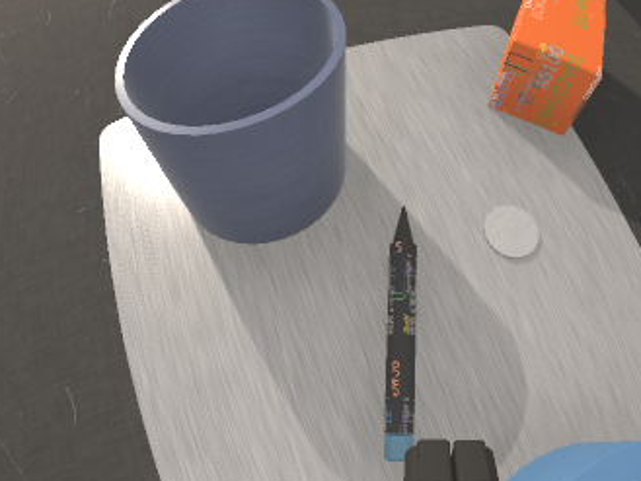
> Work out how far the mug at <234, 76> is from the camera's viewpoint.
From the viewpoint of this photo, the mug at <234, 76> is 20.0 cm away.
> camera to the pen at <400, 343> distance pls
The pen at <400, 343> has a depth from the camera of 16.2 cm.
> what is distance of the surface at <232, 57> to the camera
Seen from the camera, the surface at <232, 57> lies at a depth of 18.9 cm.
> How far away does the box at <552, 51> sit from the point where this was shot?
From where the picture was taken, the box at <552, 51> is about 17.1 cm away.
